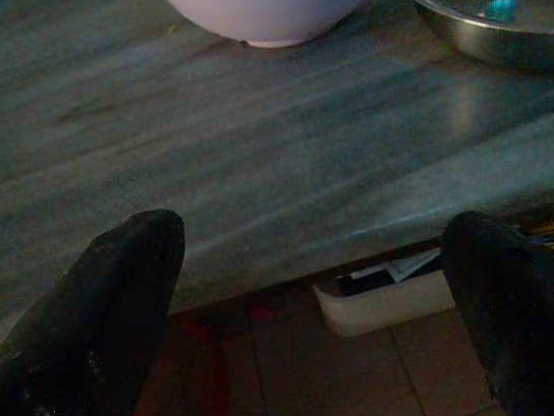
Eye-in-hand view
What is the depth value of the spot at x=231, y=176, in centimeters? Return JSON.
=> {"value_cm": 16.4}
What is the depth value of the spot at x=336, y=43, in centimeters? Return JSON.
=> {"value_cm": 20.7}
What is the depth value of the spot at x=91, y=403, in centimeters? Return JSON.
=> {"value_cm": 6.1}
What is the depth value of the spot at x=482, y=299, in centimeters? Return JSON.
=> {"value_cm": 8.1}
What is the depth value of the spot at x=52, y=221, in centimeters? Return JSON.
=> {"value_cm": 17.0}
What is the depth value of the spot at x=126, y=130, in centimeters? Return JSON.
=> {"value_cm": 19.8}
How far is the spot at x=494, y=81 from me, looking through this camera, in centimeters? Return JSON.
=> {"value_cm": 16.8}
